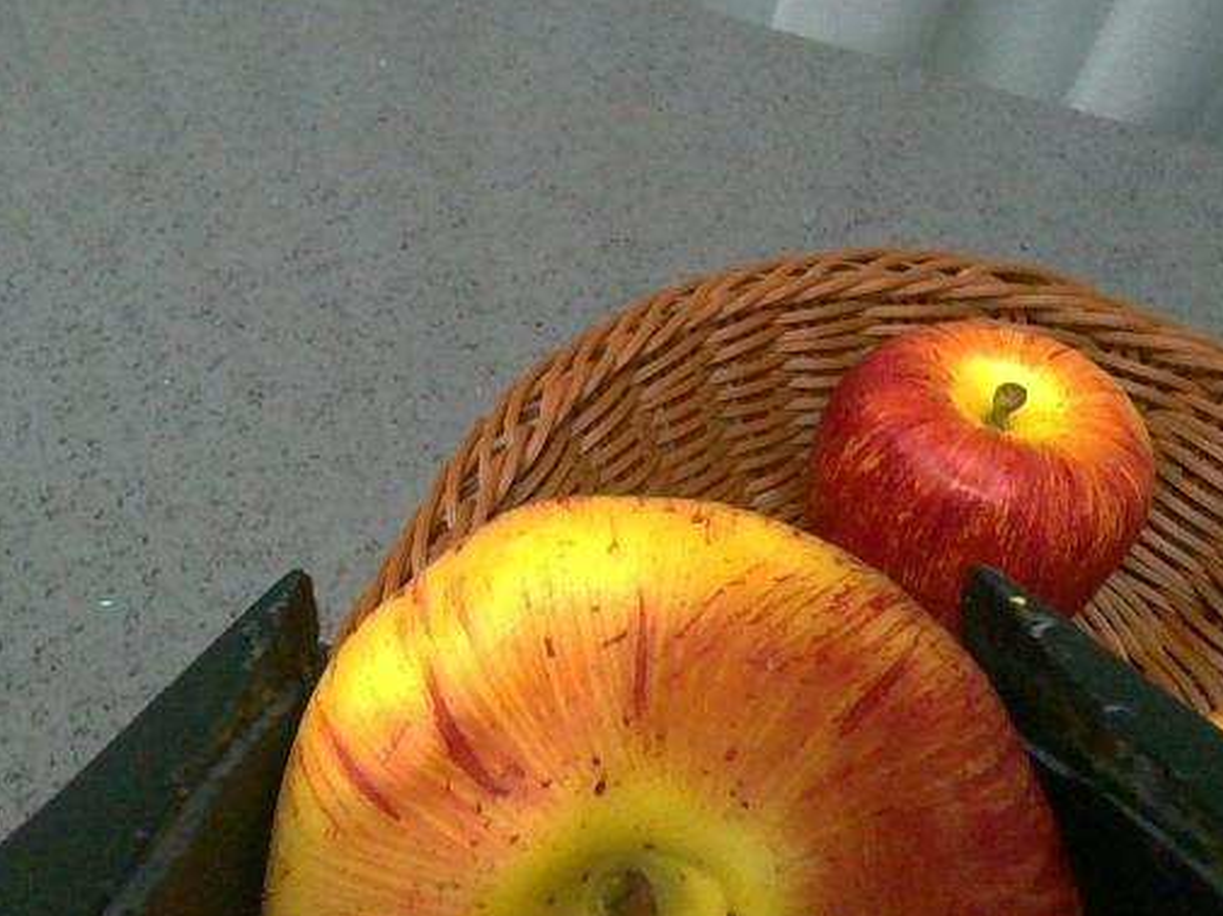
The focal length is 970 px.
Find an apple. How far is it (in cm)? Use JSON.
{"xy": [633, 720], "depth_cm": 7.1}
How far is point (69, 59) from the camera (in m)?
0.45
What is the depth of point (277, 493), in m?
0.28
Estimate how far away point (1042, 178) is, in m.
0.40
